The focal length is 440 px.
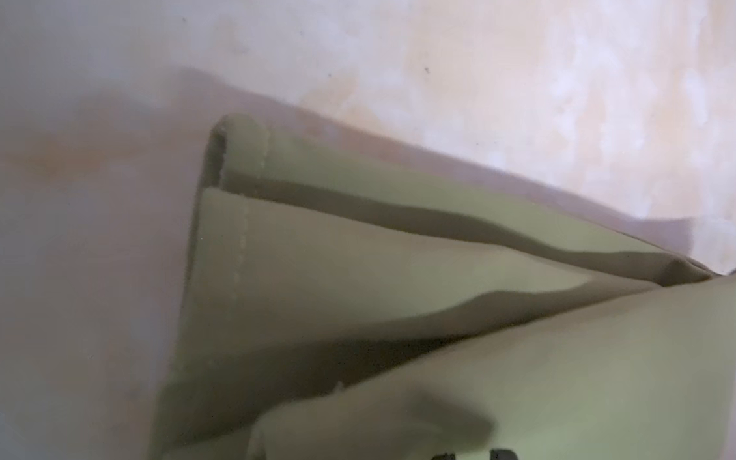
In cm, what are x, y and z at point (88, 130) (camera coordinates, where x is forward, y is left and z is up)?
(9.0, 4.7, 1.6)

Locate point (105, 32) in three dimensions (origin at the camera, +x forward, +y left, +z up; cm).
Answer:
(9.0, 4.5, 3.2)

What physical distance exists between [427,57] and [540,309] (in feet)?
0.239

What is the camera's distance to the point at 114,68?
0.091 metres

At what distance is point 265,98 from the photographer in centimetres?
10.1

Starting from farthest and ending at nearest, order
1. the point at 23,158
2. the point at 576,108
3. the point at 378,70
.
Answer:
1. the point at 576,108
2. the point at 378,70
3. the point at 23,158

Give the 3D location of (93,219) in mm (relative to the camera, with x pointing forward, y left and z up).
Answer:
(92, 48, 2)

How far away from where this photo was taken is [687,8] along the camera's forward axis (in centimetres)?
15.7

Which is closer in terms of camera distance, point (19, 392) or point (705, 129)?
point (19, 392)

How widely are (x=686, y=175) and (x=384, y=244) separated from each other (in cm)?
15.6

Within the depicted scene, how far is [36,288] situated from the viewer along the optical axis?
0.090 metres

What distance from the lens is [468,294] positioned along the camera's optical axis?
0.354 ft

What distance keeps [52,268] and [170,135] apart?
0.096 feet

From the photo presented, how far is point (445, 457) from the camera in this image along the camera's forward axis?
0.088 m

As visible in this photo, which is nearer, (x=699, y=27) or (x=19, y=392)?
(x=19, y=392)

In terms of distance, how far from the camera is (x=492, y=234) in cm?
11.6

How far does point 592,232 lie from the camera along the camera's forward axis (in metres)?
0.131

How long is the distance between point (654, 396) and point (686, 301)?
34 millimetres

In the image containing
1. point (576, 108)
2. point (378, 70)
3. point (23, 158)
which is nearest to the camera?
point (23, 158)

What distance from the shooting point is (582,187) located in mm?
142

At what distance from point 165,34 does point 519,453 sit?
124 mm

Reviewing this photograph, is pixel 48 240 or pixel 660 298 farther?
pixel 660 298

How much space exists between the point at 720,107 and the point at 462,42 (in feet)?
0.489
